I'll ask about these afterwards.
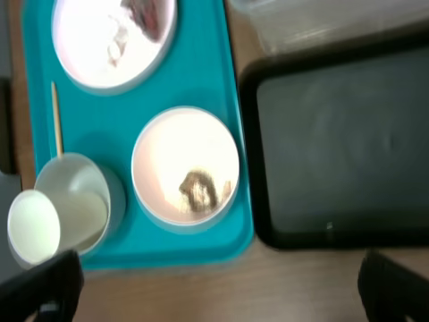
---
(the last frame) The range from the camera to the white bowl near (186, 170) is 0.33 metres.
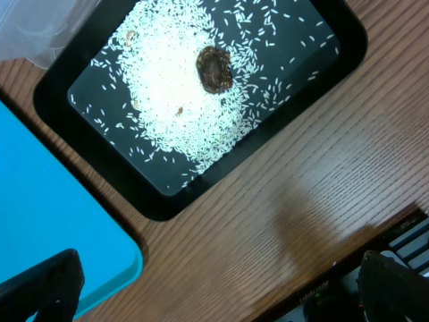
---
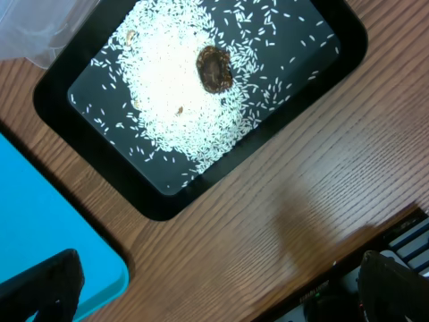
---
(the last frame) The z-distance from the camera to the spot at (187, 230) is 0.36 metres.
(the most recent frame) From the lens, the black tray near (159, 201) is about 0.34 metres away.
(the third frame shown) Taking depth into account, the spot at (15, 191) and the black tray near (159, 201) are 0.19 metres apart.
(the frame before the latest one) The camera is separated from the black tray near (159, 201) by 0.34 metres.
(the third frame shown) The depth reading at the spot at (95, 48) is 0.29 metres.
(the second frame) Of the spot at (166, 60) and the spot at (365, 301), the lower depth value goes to the spot at (365, 301).
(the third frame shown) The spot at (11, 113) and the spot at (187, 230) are 0.25 metres apart.
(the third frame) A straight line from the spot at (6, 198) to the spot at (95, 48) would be 0.24 metres long.
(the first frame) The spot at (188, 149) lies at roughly 0.33 metres from the camera.
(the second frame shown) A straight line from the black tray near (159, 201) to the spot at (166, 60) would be 0.16 metres long.
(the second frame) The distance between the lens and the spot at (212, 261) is 0.38 metres.
